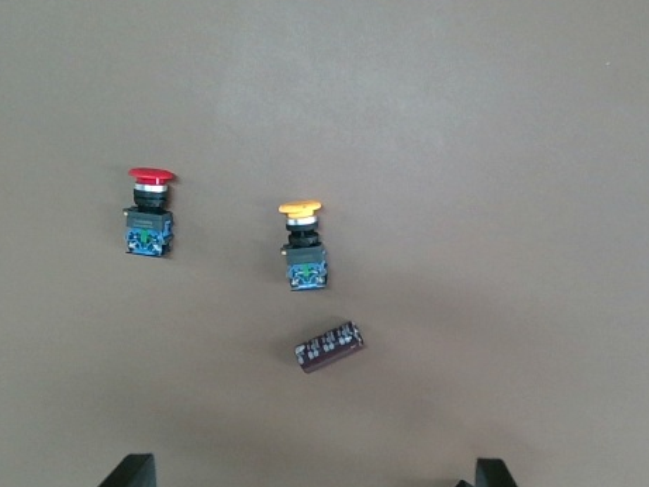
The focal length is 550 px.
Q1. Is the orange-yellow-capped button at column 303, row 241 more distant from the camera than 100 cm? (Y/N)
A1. N

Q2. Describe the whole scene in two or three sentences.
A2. Two push-button switches, one with a red cap and one with a yellow-orange cap, lie on a plain surface, each with a dark body and a blue base. Below them is a small dark cylinder with pale markings, lying at an angle. The dark tips of a gripper show at the bottom edge of the photo.

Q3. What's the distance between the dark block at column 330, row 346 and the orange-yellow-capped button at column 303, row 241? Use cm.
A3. Approximately 10.4 cm

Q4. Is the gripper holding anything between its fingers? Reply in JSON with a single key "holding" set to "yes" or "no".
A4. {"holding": "no"}

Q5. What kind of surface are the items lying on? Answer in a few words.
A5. A plain grey-brown surface

